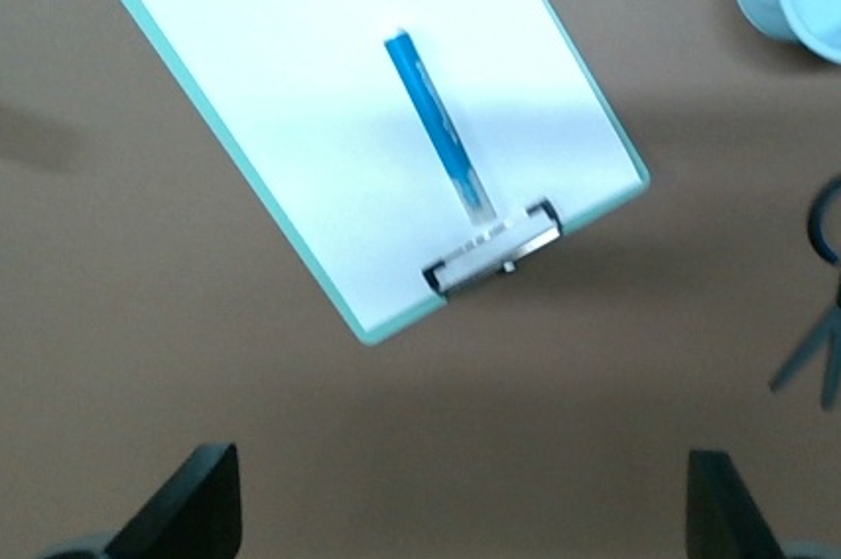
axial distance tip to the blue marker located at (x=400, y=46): 11.9in
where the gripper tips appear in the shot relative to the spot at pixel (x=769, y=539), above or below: above
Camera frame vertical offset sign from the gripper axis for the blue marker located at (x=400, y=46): up
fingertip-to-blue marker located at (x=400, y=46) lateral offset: left 2.3in
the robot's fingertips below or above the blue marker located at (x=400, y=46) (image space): below
